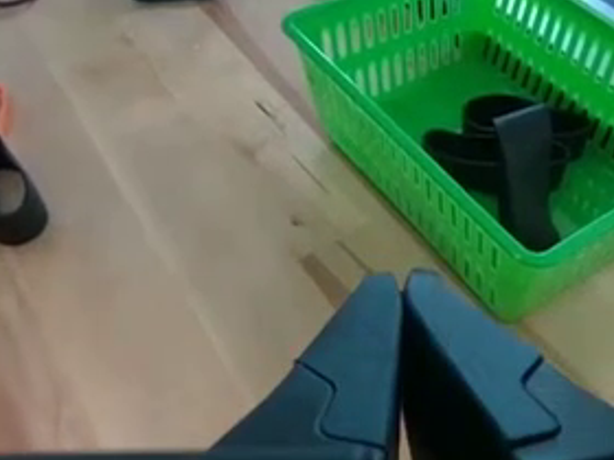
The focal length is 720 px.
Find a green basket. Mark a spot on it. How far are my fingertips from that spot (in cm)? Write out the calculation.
Where the fingertips would meet: at (407, 301), depth ≈ 10.9 cm
Green basket: at (459, 29), depth ≈ 34.3 cm
Forward = object depth − fingertip depth = 34.3 − 10.9 = 23.4 cm
Right of the fingertips ≈ 4.8 cm
Down from the fingertips ≈ -9.1 cm
Straight-line distance = √(forward² + right² + down²) = √(23.4² + 4.8² + (-9.1)²) = 25.6 cm
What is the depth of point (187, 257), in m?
0.278
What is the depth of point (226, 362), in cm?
24.6
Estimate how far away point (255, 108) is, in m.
0.340
